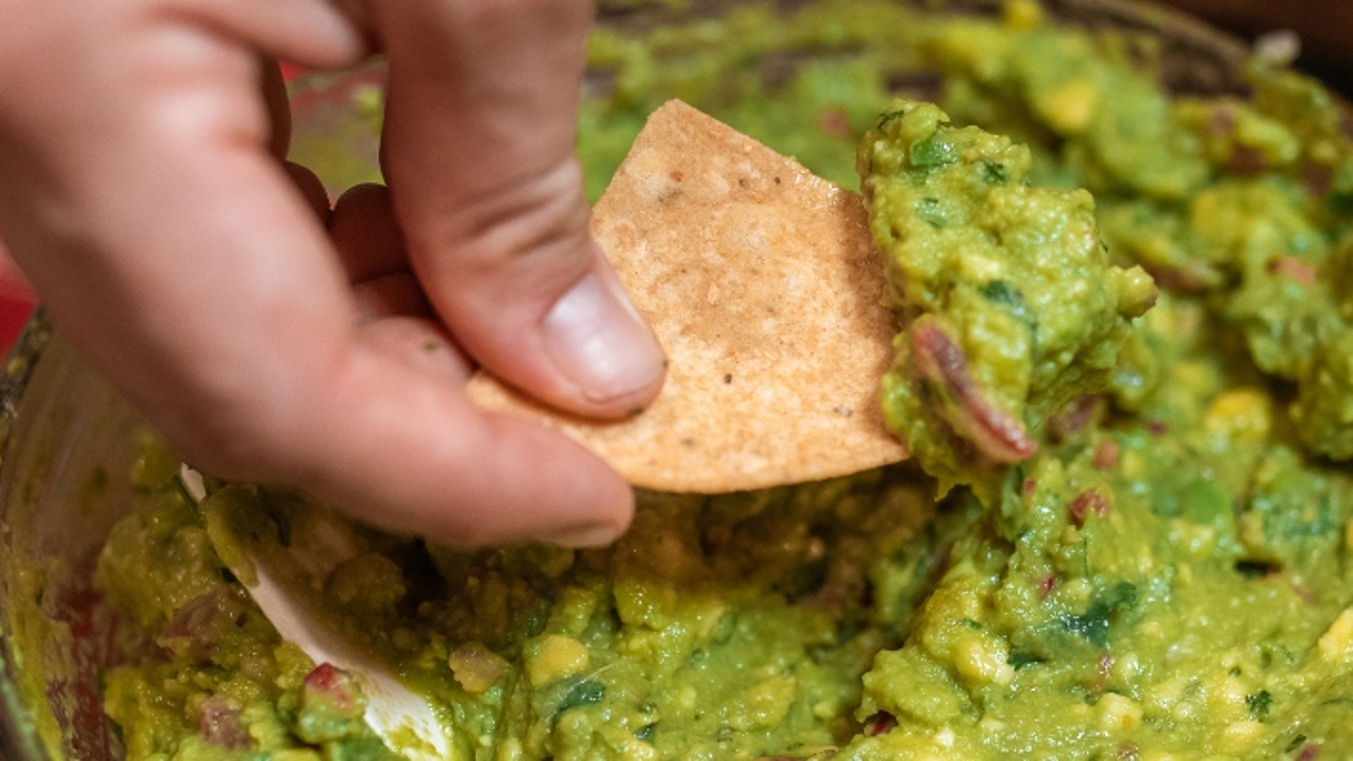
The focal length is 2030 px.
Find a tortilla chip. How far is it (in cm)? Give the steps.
Position in the image: (739, 314)
Endpoints: (703, 113), (771, 486)
Size in the image = sqrt((771 - 703)^2 + (486 - 113)^2) = 379 px
Real size: about 4.6 cm
Depth = focal length * real size / size in the image = 2030 * 4.6 / 379 = 24.6 cm
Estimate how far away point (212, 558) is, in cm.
24.8
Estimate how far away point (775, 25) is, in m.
0.339
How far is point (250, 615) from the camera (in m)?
0.249
